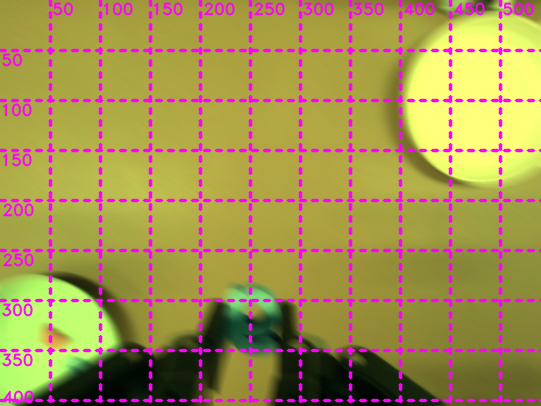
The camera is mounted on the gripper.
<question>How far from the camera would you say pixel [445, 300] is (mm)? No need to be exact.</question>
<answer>I'd estimate 418 millimeters.</answer>
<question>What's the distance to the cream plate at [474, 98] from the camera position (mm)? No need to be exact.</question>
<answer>Around 401 millimeters.</answer>
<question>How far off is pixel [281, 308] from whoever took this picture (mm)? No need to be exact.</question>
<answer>It's about 151 millimeters away.</answer>
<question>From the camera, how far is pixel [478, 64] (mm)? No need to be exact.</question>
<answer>About 400 millimeters.</answer>
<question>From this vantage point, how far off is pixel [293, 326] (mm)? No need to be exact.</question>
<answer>About 135 millimeters.</answer>
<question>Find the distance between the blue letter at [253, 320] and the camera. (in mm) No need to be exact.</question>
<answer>Maybe 153 millimeters.</answer>
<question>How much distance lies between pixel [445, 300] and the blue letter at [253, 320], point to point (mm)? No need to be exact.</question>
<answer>It comes to 358 millimeters.</answer>
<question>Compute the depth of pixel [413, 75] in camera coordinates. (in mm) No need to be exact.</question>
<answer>Maybe 389 millimeters.</answer>
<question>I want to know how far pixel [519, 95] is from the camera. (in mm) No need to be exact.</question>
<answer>Looks like 398 millimeters.</answer>
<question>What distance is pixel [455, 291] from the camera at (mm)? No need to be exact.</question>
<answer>Roughly 417 millimeters from the viewpoint.</answer>
